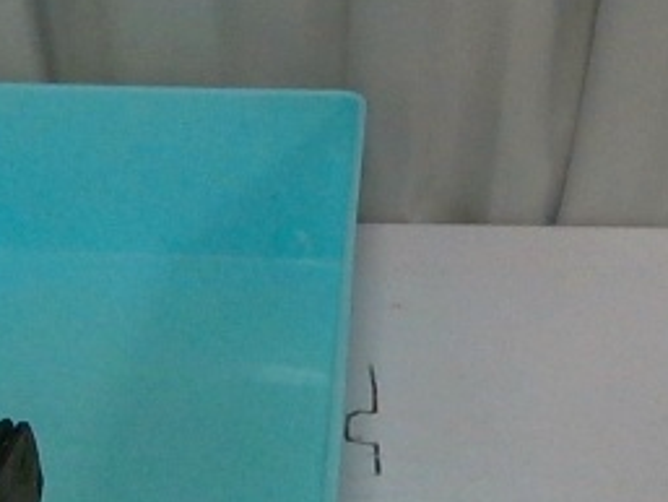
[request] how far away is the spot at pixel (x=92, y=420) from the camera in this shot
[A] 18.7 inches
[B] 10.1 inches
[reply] A
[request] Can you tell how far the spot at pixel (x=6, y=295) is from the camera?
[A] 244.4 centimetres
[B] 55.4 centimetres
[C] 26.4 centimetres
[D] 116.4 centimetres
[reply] B
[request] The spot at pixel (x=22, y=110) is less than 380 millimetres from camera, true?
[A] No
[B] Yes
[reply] A
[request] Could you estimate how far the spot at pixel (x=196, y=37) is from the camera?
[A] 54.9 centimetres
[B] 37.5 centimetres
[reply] A
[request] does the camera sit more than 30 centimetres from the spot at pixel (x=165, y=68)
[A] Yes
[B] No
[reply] A
